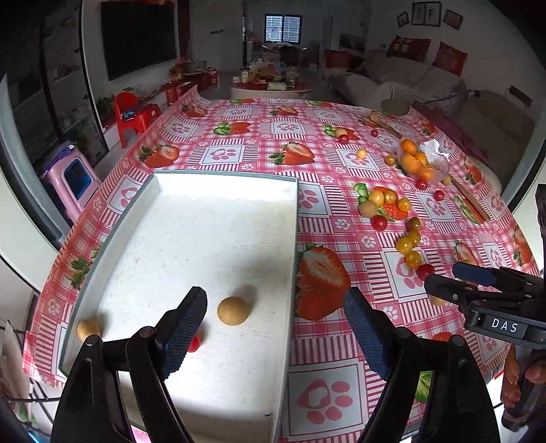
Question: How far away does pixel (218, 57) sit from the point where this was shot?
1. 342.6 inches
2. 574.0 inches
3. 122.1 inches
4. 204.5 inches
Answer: 3.

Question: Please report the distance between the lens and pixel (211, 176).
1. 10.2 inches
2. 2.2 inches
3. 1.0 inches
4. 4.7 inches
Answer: 1.

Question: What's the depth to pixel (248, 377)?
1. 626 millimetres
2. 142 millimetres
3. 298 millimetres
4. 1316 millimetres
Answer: 2.

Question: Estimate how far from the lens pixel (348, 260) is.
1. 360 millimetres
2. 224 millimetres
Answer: 2.

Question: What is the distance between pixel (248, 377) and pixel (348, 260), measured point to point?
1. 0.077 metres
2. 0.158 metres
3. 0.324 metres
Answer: 2.

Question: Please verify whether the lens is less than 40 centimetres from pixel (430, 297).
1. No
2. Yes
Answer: 2.

